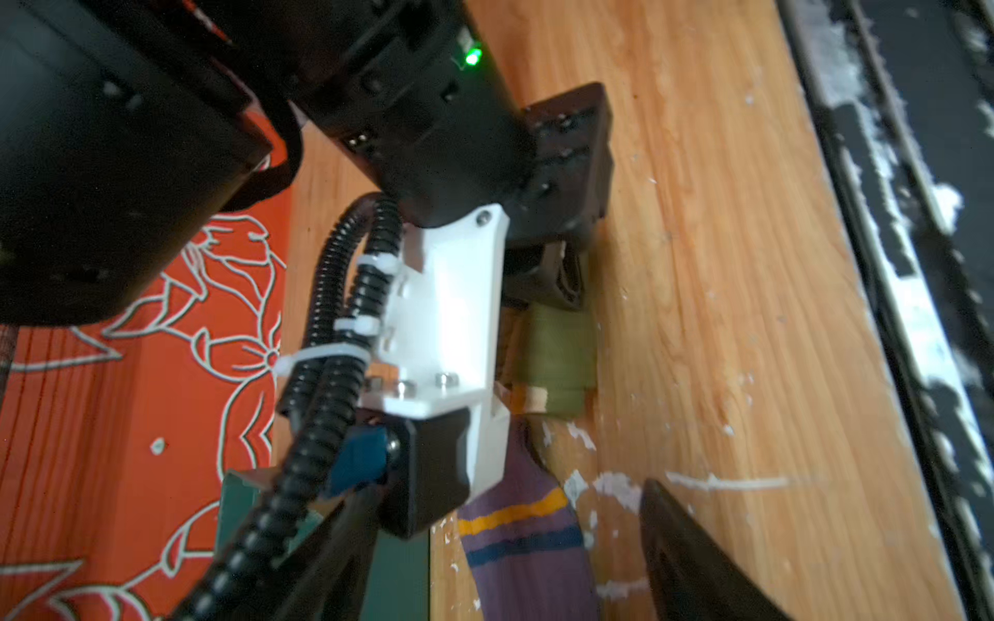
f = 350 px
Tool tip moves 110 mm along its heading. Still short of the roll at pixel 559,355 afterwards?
no

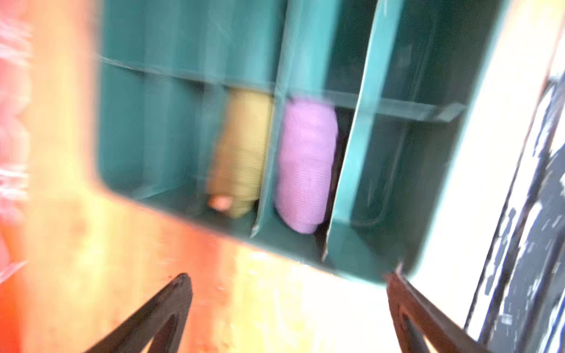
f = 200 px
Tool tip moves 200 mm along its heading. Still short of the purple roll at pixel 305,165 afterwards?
no

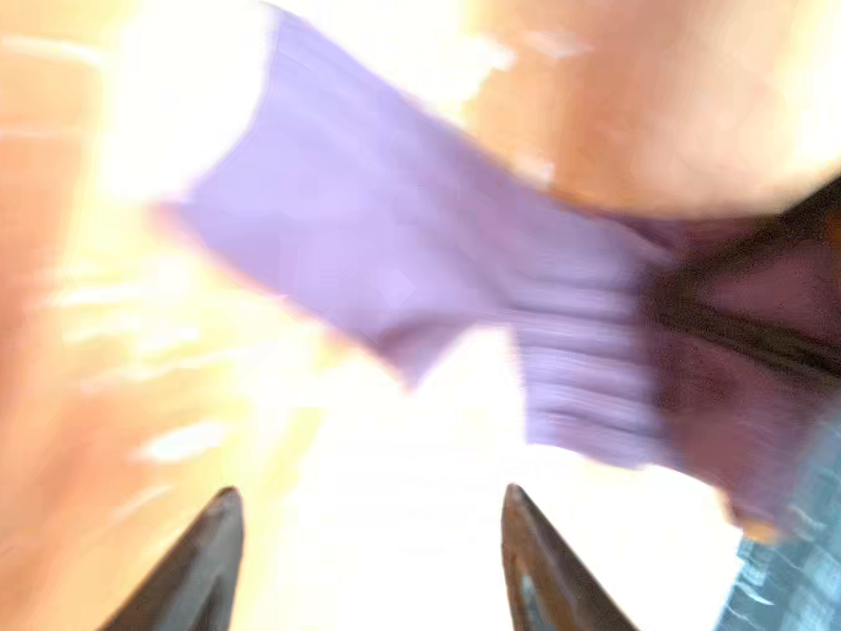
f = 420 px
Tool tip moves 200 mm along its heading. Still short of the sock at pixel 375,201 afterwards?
no

